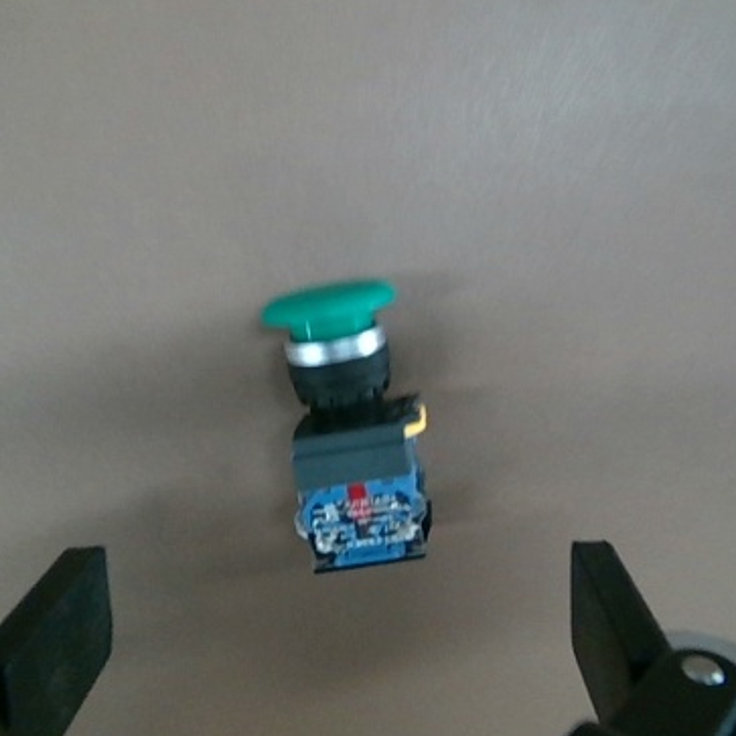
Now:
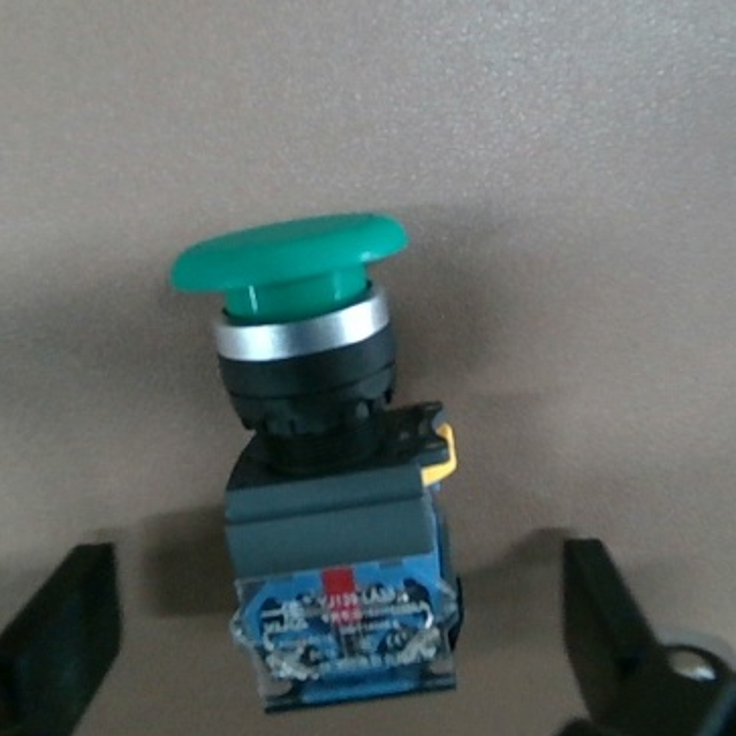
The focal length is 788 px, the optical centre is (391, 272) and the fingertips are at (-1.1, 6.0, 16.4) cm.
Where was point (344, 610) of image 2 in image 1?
[360, 509]
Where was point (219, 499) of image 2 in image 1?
[288, 447]
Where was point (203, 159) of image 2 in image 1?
[271, 247]
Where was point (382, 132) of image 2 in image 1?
[384, 229]
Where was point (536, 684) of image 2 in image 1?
[482, 568]
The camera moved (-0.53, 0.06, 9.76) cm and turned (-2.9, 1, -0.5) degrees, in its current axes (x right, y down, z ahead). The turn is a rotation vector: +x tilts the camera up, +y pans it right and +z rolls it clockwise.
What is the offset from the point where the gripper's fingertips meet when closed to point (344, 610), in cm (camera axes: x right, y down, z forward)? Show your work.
Match in image 1: (360, 509)
Lens distortion: small
With the camera's turn undone = (360, 509) rotated by (2.9, -1, 0.5) degrees = (345, 466)
Disparity in y = 466 - 610 = -144 px
Pixels from centre = 466 - 272 = 194 px
Depth = (focal length × move down - pixels from centre × move ahead) / disparity = (788 × 0.06 - 194 × 9.76) / (-144) = (47.28 - 1893.44) / (-144) = -1846.16 / (-144) = 12.8 cm
Right of the camera = (x - centre x) × depth / focal length = (344 - 391) × 12.8 / 788 = -0.8 cm
Down from the camera = (y - centre y) × depth / focal length = (610 - 272) × 12.8 / 788 = 5.5 cm
From the fingertips = (right, down, depth) - fingertips = (-0.8, 5.5, 12.8) - (-1.1, 6.0, 16.4) = (0.3, -0.5, -3.6) cm
Between the fingers? maybe
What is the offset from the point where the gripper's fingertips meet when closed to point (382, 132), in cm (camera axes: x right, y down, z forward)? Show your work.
Match in image 1: (384, 229)
Lens distortion: small
With the camera's turn undone = (384, 229) rotated by (2.9, -1, 0.5) degrees = (371, 189)
Disparity in y = 189 - 132 = 57 px
Pixels from centre = 189 - 272 = -83 px
Depth = (focal length × move down - pixels from centre × move ahead) / disparity = (788 × 0.06 - (-83) × 9.76) / 57 = (47.28 - (-810.08)) / 57 = 857.36 / 57 = 15.0 cm
Right of the camera = (x - centre x) × depth / focal length = (382 - 391) × 15.0 / 788 = -0.2 cm
Down from the camera = (y - centre y) × depth / focal length = (132 - 272) × 15.0 / 788 = -2.7 cm
From the fingertips = (right, down, depth) - fingertips = (-0.2, -2.7, 15.0) - (-1.1, 6.0, 16.4) = (0.9, -8.7, -1.4) cm
Between the fingers? no
